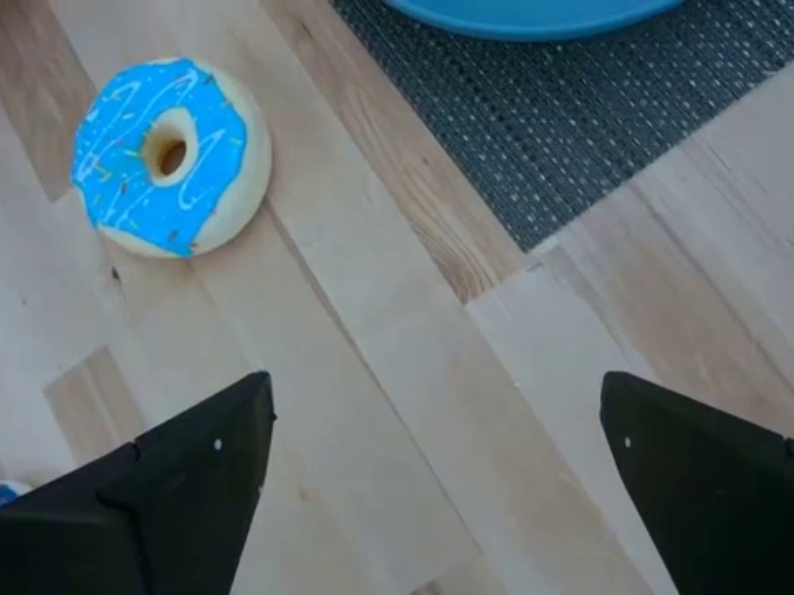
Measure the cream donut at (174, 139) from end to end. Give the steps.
True size ≈ 7.9 cm
Opposite edges: (127, 248), (217, 69)
Apparent size = sqrt((217 - 127)^2 + (248 - 69)^2) = 200 px
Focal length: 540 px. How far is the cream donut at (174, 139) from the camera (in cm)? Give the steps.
Distance = focal length * true size / apparent size = 540 * 7.9 / 200 = 21.3 cm
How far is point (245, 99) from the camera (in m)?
0.212
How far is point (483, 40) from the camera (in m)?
0.218
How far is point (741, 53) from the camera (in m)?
0.199
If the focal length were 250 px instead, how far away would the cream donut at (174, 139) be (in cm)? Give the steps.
Distance = focal length * true size / apparent size = 250 * 7.9 / 200 = 9.9 cm
